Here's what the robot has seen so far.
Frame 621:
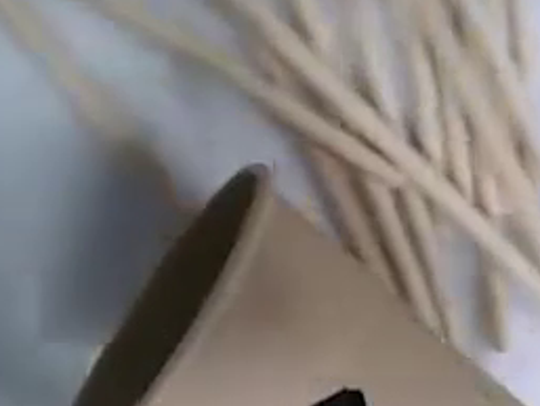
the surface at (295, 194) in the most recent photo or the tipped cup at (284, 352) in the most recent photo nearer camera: The tipped cup at (284, 352) in the most recent photo
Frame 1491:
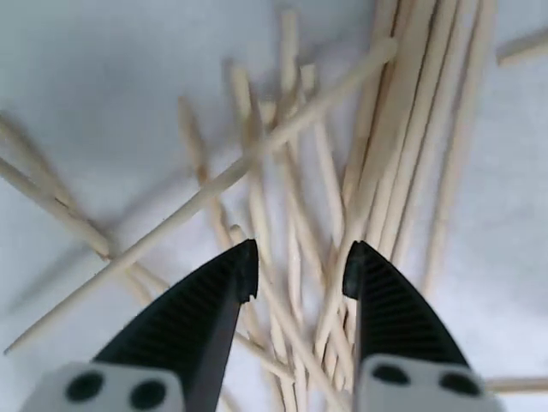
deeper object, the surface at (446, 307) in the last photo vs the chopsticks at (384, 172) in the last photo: The surface at (446, 307) in the last photo
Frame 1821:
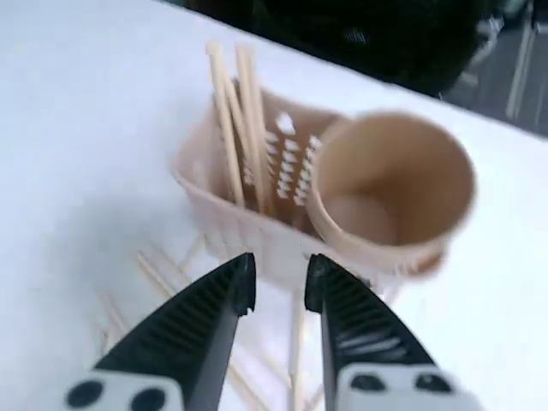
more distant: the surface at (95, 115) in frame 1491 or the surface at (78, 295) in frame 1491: The surface at (78, 295) in frame 1491
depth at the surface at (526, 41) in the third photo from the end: 22.5 cm
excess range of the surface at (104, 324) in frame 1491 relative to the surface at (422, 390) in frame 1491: 10.8 cm
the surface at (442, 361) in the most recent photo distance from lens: 31.4 cm
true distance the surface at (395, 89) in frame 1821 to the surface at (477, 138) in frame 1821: 9.4 cm
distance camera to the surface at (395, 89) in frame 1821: 40.2 cm
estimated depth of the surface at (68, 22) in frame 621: 21.7 cm
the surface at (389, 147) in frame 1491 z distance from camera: 14.2 cm
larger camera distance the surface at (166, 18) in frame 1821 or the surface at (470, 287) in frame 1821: The surface at (166, 18) in frame 1821
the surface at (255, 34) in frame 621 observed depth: 21.9 cm
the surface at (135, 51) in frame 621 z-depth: 21.8 cm
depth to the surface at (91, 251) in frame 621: 22.1 cm
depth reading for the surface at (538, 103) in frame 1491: 13.7 cm
